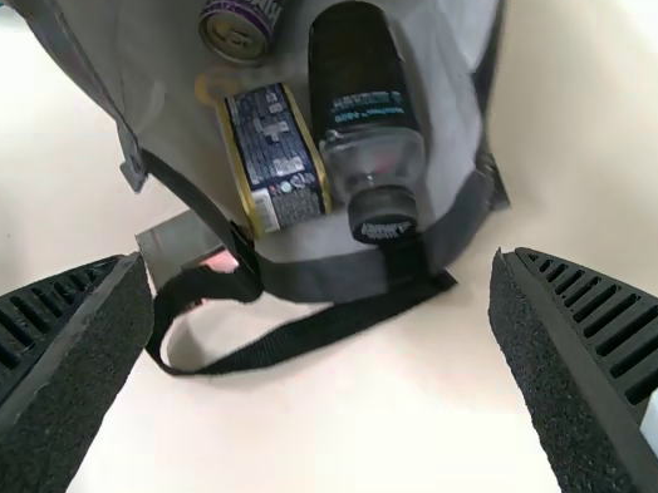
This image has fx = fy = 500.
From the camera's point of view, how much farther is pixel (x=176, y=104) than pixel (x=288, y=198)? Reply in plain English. Pixel (x=176, y=104) is farther from the camera than pixel (x=288, y=198) by 3.5 inches.
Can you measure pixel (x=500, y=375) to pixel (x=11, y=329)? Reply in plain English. The estimated distance from pixel (x=11, y=329) to pixel (x=500, y=375) is 9.7 inches.
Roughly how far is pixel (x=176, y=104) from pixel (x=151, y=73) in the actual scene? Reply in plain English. The distance of pixel (x=176, y=104) from pixel (x=151, y=73) is about 1.7 inches.
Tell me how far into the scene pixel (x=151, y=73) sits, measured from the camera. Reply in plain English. The camera is separated from pixel (x=151, y=73) by 15.4 inches.
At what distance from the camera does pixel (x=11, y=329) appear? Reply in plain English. Seen from the camera, pixel (x=11, y=329) lies at a depth of 3.5 inches.
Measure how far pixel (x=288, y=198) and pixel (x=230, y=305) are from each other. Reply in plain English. The distance of pixel (x=288, y=198) from pixel (x=230, y=305) is about 3.1 inches.
